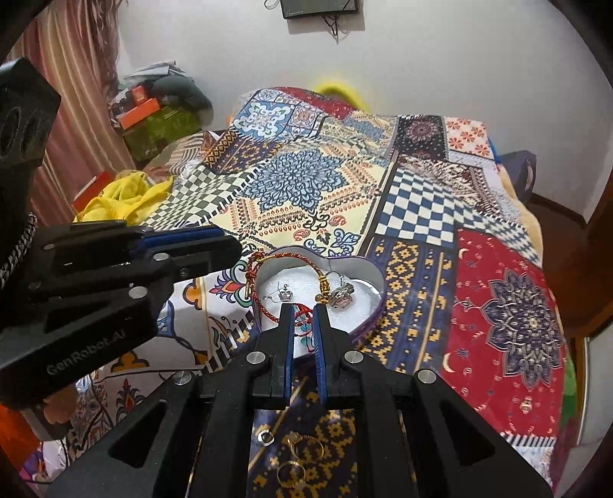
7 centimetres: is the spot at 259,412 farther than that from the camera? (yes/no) yes
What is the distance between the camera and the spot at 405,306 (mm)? About 174 millimetres from the camera.
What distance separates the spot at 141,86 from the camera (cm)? Somewhere near 94.5 centimetres.
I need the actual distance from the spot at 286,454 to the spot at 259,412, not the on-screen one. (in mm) Roughly 35 millimetres in a straight line.
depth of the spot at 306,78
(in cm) Estimated at 108.7 centimetres.
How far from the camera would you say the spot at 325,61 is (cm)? Estimated at 96.9 centimetres.
